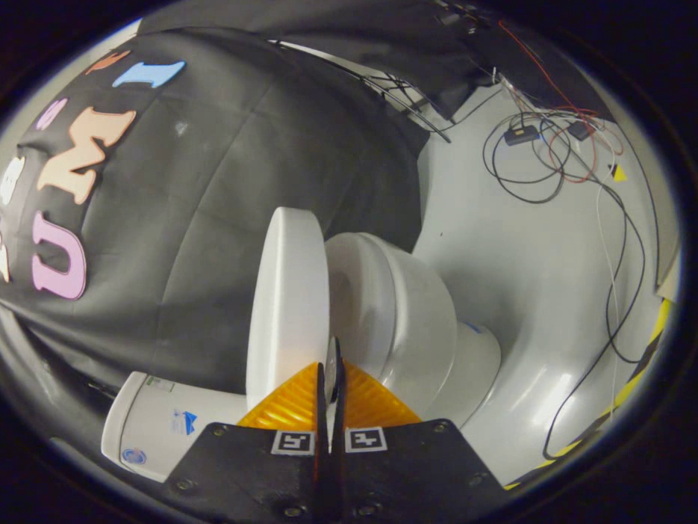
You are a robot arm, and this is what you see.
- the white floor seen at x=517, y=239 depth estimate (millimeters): 495
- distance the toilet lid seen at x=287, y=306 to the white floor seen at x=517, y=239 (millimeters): 584
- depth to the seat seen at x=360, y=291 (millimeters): 232
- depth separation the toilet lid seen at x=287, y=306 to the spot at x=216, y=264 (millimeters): 465
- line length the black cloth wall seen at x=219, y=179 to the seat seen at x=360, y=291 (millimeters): 564
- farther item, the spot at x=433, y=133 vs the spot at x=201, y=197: spot at x=433, y=133
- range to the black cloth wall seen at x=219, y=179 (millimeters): 558
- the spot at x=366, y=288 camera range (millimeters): 224
